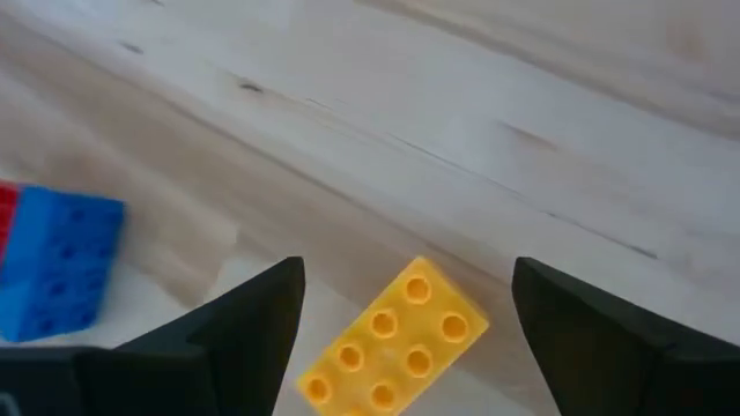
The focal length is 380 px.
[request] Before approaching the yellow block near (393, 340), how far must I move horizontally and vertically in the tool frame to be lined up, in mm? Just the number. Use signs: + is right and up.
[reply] [-4, -29]
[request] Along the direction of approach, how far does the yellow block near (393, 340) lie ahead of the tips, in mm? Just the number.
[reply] 6
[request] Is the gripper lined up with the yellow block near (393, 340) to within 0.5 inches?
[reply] Nope
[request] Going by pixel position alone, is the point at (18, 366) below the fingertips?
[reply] Yep
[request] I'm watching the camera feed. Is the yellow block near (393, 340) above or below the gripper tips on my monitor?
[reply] Below
